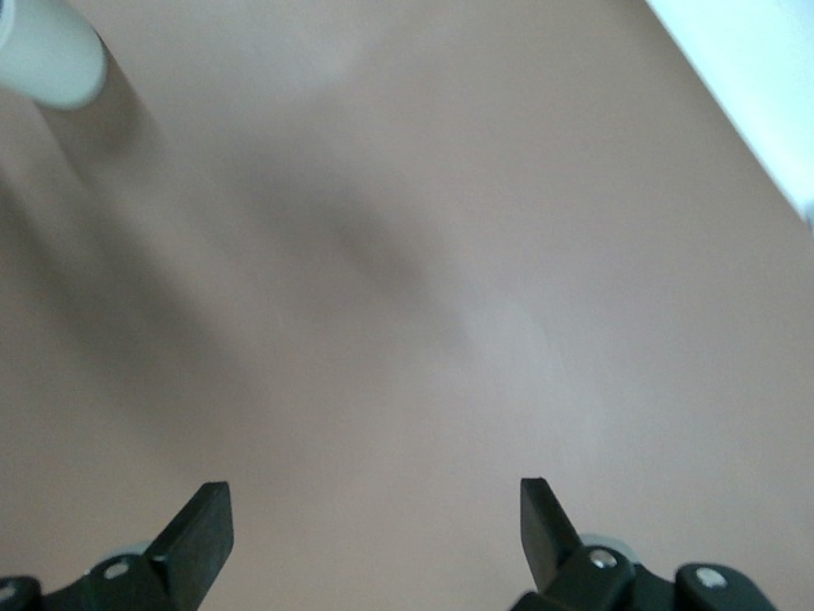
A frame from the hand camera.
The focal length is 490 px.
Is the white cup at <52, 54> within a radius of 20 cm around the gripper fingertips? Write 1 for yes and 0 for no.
0
